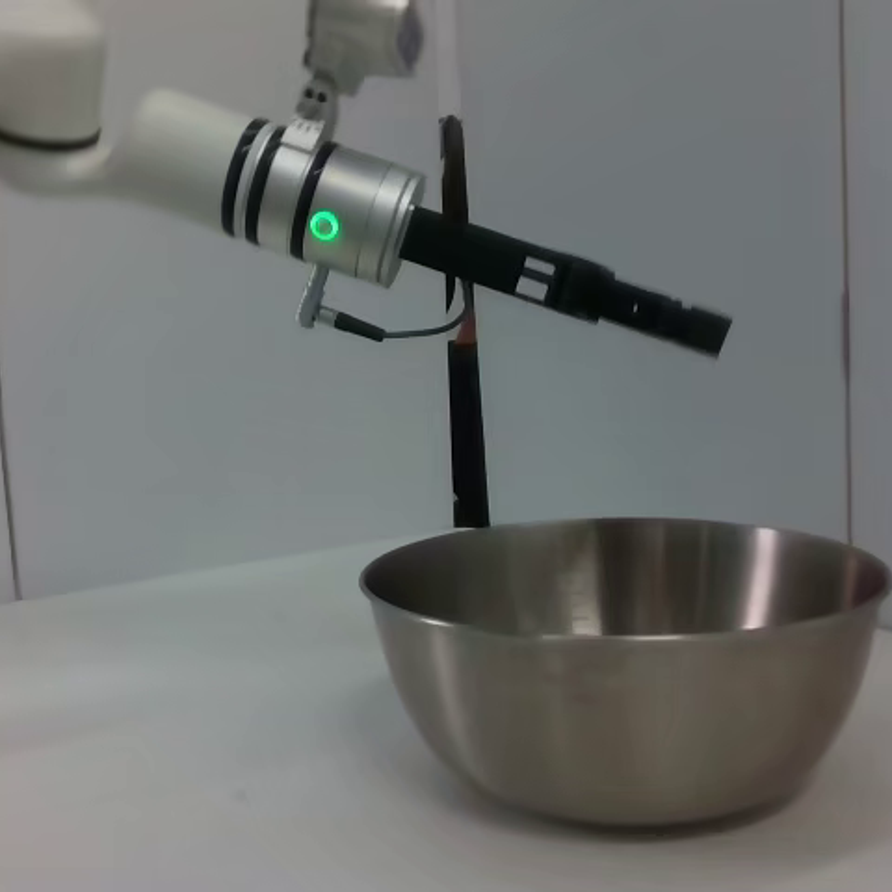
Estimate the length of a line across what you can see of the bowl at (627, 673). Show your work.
Actual span ≈ 18.2 cm
Edges: (391, 672), (863, 672)
Span in pixels = 863 - 391 = 472 px
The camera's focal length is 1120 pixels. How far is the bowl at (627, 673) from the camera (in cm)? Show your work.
Distance = focal length · actual span / span in pixels = 1120 · 18.2 / 472 = 43.2 cm
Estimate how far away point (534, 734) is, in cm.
42.0
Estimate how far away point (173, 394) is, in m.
0.920
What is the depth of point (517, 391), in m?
0.999
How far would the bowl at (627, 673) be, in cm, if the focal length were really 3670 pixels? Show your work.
Distance = focal length · actual span / span in pixels = 3670 · 18.2 / 472 = 141.5 cm
